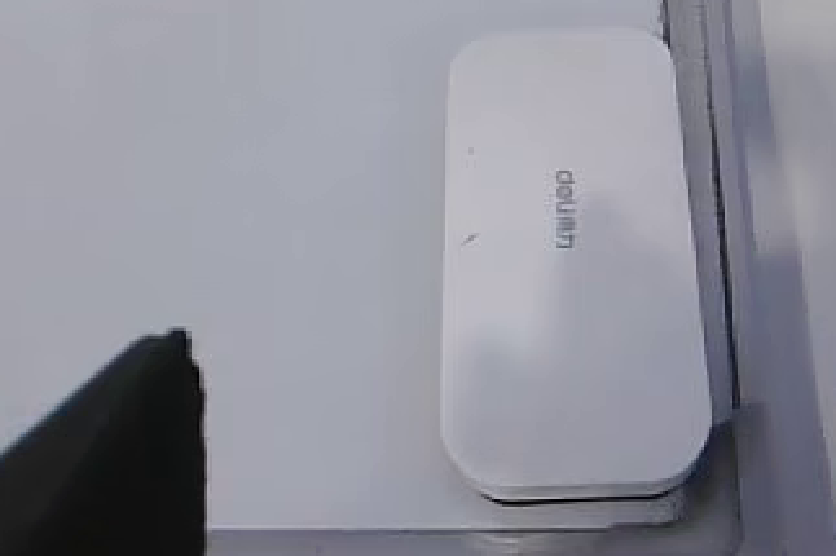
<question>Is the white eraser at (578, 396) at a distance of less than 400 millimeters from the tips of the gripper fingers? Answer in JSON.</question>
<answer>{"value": true}</answer>
